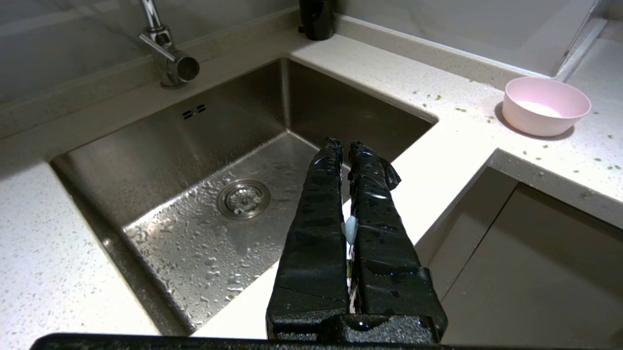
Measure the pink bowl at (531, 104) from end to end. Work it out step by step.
True size ≈ 12.2 cm
Opposite edges: (503, 100), (585, 114)
Apparent size = sqrt((585 - 503)^2 + (114 - 100)^2) = 83 px
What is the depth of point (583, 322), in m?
0.529
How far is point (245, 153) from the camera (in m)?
0.734
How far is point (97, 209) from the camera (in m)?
0.514
